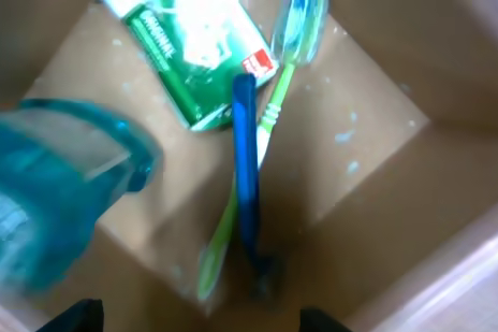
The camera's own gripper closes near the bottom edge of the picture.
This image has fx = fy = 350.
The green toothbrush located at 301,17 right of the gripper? yep
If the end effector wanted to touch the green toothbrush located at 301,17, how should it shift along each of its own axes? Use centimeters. 5.4 centimeters to the right, 7.5 centimeters up, 13.2 centimeters forward
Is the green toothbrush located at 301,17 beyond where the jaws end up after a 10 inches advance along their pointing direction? nope
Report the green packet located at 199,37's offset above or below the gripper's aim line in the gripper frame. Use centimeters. 6.7 centimeters up
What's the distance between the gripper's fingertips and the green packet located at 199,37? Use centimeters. 12.7 centimeters
